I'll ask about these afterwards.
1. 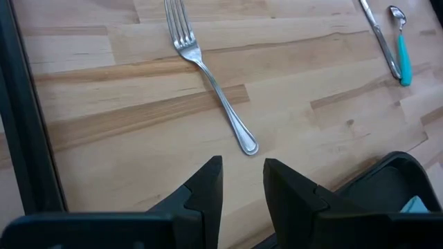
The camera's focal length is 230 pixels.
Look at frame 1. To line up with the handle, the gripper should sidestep right.
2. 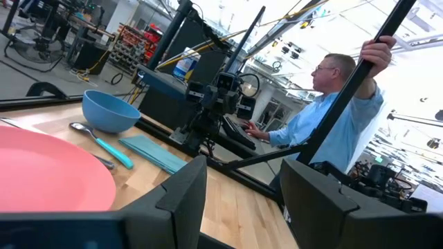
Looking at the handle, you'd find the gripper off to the right in this shot.
